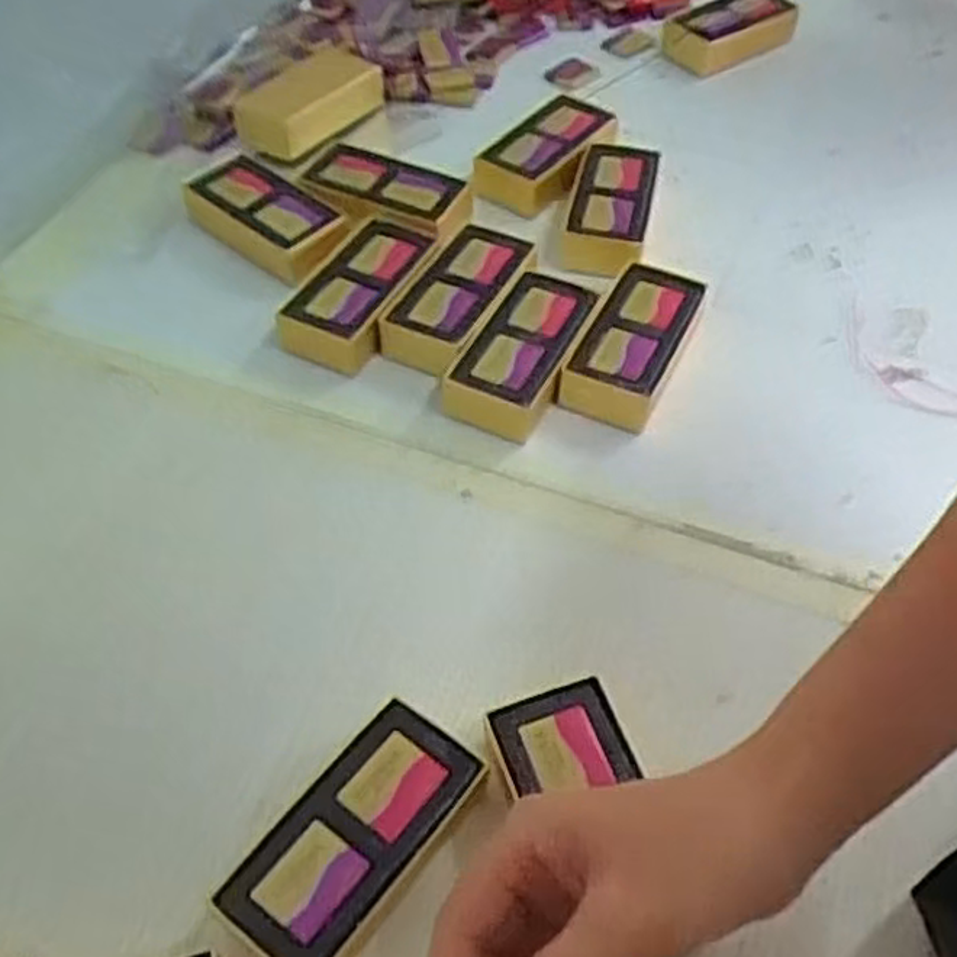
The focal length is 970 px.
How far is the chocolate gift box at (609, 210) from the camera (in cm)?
68.6
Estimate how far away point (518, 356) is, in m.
0.580
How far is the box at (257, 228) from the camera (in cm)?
67.9
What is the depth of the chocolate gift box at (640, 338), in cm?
60.4
